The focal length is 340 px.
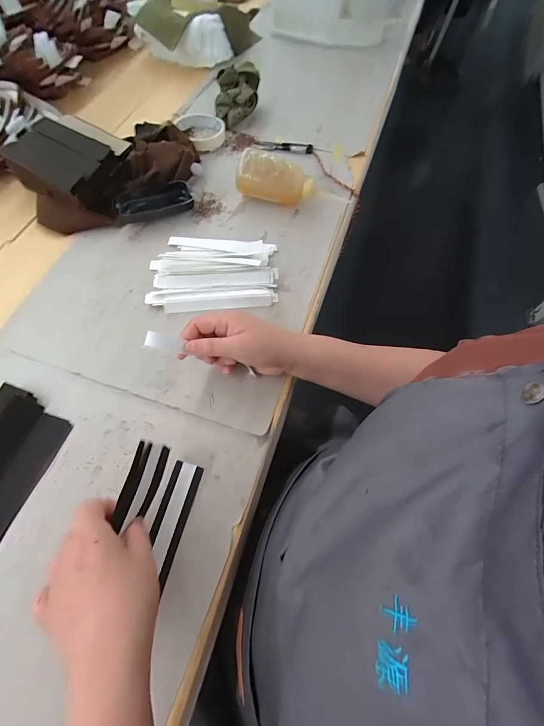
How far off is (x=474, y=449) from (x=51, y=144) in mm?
668

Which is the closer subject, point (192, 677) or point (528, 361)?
point (528, 361)

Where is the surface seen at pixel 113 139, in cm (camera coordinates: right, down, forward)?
(-24.8, -35.0, 53.7)

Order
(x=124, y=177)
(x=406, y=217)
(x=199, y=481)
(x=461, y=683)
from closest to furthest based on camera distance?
1. (x=461, y=683)
2. (x=199, y=481)
3. (x=124, y=177)
4. (x=406, y=217)

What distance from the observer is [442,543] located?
0.621 feet

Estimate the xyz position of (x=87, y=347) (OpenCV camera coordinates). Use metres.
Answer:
(-0.234, -0.020, 0.436)

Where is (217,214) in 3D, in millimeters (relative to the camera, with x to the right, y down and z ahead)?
(-86, -234, 542)

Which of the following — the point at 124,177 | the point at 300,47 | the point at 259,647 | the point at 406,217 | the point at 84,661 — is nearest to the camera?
the point at 84,661

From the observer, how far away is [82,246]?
502 mm

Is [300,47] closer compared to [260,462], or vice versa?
[260,462]

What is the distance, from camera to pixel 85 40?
0.691 meters

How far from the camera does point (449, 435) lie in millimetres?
231

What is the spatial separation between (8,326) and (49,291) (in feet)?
0.220

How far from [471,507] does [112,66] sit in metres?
1.004

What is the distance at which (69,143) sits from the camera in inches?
20.43

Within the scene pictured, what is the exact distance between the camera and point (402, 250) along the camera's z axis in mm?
1868

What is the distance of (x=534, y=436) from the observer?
19.1cm

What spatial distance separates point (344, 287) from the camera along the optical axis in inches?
81.28

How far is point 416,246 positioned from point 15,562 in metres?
1.993

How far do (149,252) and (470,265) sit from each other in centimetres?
189.3

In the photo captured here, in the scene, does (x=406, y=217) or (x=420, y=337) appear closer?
(x=406, y=217)

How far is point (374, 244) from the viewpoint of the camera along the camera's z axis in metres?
1.880

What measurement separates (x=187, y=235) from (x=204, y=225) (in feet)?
0.112
